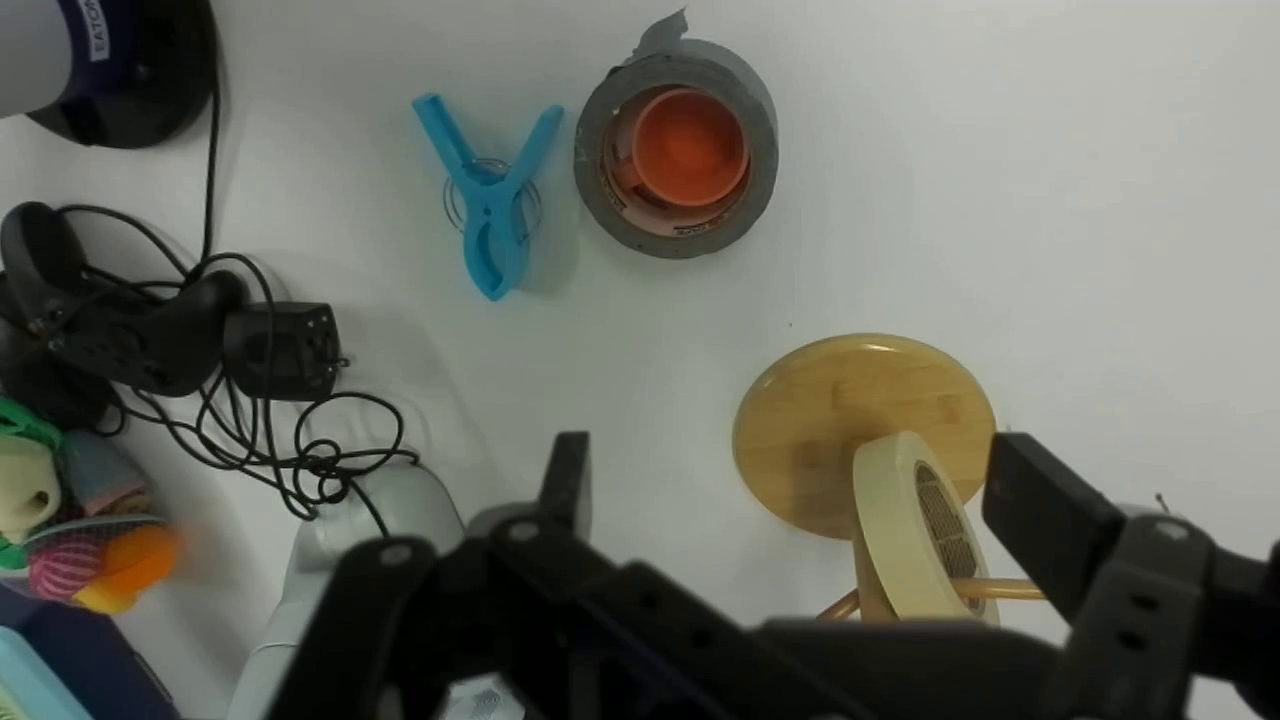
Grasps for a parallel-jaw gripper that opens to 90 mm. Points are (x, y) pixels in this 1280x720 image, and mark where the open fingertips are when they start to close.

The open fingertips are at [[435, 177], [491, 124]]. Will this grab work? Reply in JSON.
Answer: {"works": true}

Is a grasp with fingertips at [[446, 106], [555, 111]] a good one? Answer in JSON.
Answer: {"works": false, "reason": "off_balance"}

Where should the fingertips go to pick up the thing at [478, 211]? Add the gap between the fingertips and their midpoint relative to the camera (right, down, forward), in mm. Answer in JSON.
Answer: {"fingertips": [[455, 196], [556, 207]], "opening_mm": 62, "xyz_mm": [-81, -94, 432]}

